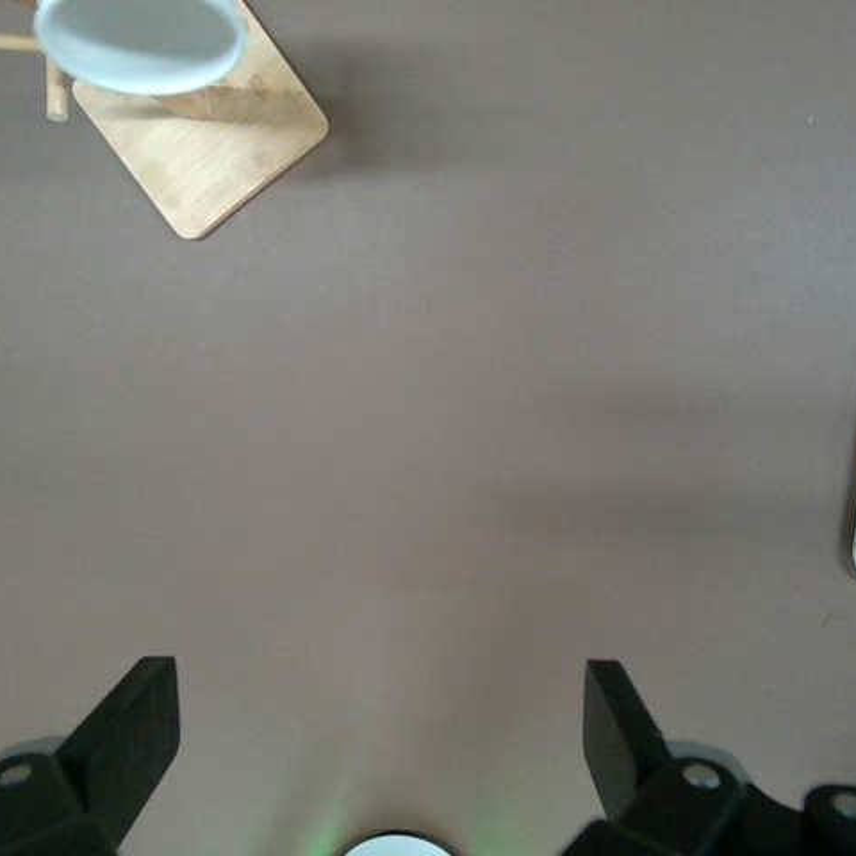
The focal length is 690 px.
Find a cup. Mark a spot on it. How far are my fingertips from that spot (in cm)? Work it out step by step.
Where the fingertips would meet: pixel (381, 696), depth ≈ 16.4 cm
Cup: pixel (123, 45), depth ≈ 32.3 cm
Forward = object depth − fingertip depth = 32.3 − 16.4 = 15.9 cm
Right of the fingertips ≈ -13.1 cm
Down from the fingertips ≈ -24.6 cm
Total distance = √(forward² + right² + down²) = √(15.9² + (-13.1)² + (-24.6)²) = 32.1 cm
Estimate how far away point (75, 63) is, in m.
0.322
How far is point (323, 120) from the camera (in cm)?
56.9
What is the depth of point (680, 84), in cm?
55.7
